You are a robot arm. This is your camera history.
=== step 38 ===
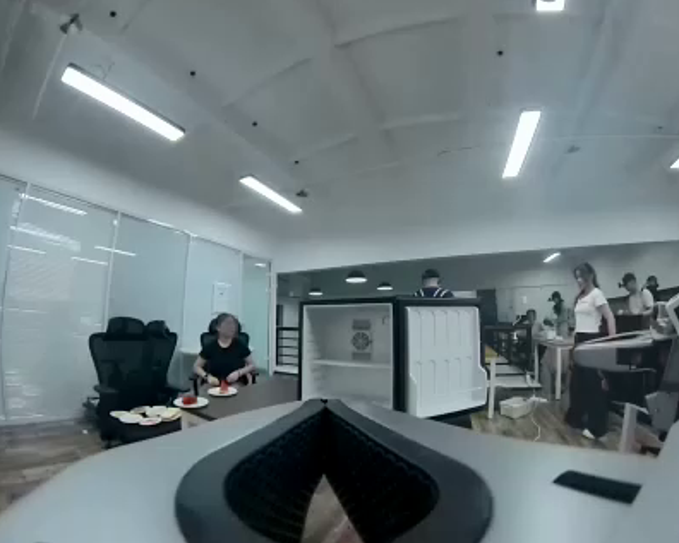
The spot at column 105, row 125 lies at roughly 7 ft from the camera.
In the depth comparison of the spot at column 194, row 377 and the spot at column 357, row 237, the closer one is the spot at column 194, row 377.
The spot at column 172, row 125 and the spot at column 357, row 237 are 11 ft apart.
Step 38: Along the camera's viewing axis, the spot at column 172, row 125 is 6 ft out.
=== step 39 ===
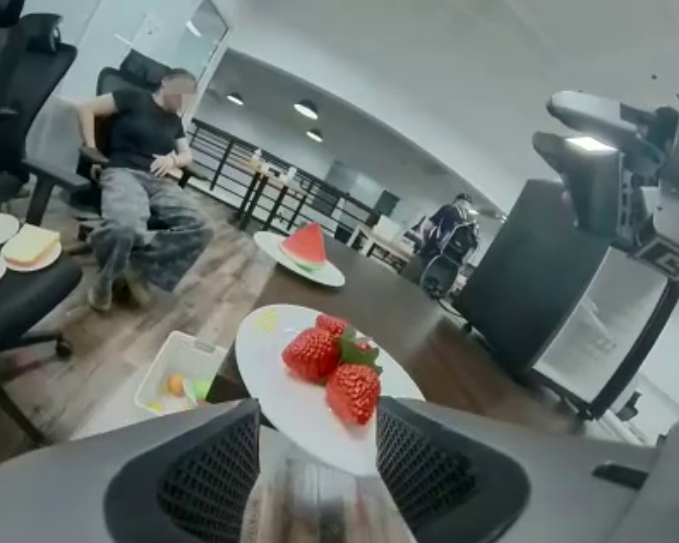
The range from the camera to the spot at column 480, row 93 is 10 ft.
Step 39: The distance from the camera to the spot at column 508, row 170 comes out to 12 ft.
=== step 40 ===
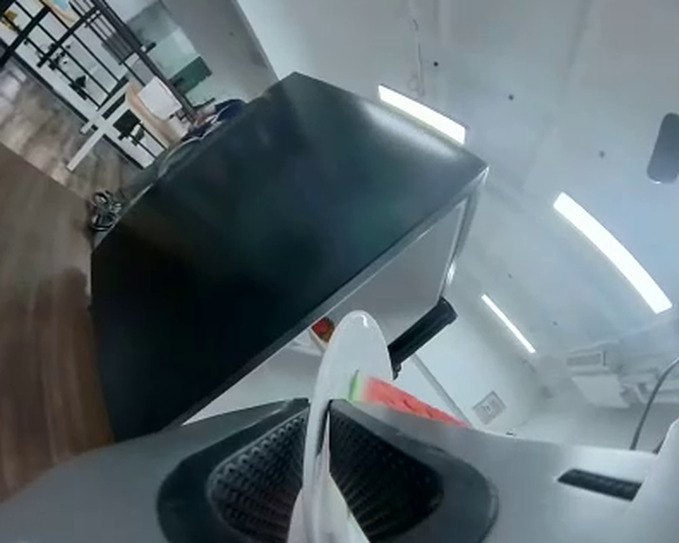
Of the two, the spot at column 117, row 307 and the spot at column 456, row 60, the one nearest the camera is the spot at column 117, row 307.
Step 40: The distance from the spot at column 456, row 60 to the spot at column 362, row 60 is 5 ft.
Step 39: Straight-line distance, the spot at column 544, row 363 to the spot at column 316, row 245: 2 ft.
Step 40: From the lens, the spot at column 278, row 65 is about 9 ft away.
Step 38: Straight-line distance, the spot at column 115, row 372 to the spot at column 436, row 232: 15 ft.
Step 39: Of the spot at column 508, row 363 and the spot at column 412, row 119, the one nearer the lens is the spot at column 508, row 363.
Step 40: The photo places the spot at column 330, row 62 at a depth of 10 ft.
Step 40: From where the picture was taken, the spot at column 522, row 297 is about 13 ft away.
